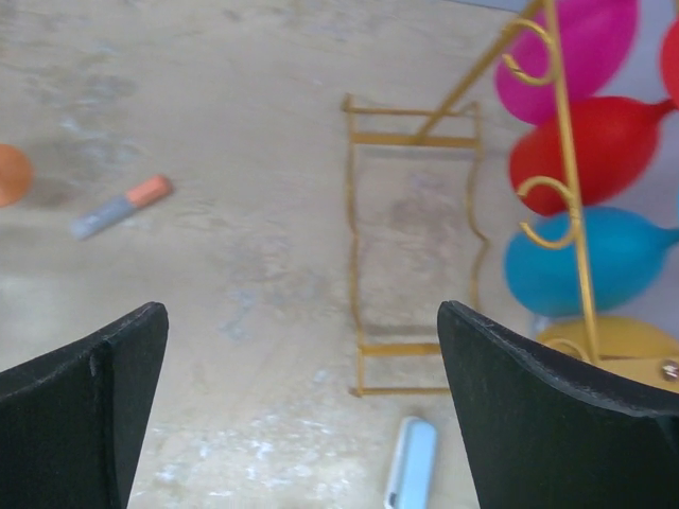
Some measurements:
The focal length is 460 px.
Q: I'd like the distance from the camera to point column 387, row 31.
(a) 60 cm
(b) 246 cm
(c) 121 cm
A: (a) 60 cm
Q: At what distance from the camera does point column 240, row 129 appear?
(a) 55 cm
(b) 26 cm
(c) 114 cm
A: (a) 55 cm
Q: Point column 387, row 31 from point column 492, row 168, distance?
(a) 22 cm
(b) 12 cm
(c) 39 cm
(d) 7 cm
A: (a) 22 cm
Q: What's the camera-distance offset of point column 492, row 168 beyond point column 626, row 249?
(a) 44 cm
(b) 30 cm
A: (b) 30 cm
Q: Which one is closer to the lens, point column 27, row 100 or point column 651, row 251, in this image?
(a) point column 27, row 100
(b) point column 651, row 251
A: (b) point column 651, row 251
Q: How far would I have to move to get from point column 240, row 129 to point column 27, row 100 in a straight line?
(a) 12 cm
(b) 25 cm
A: (b) 25 cm
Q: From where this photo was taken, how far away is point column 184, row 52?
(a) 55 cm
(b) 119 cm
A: (a) 55 cm
